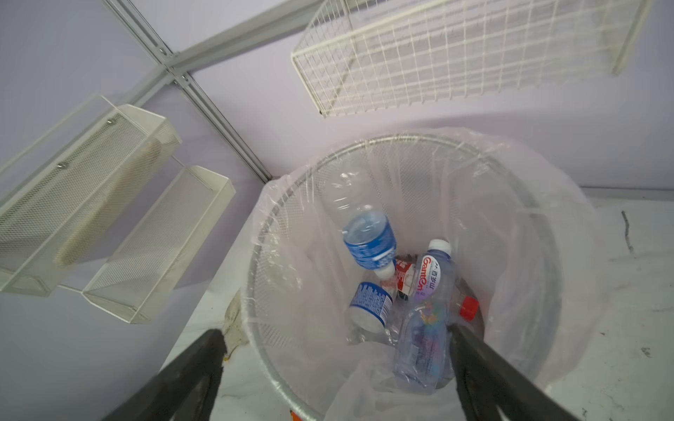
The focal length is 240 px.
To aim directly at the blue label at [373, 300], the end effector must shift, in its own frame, down.
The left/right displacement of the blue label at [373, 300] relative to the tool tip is 0.060 metres to the right.
